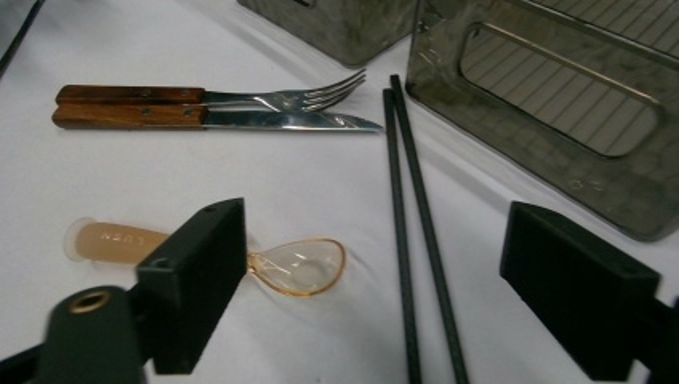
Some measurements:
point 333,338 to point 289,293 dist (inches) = 1
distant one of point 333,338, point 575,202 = point 575,202
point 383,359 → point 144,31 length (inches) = 12
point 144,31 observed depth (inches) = 11
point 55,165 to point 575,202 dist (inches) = 11
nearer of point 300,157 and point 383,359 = point 383,359
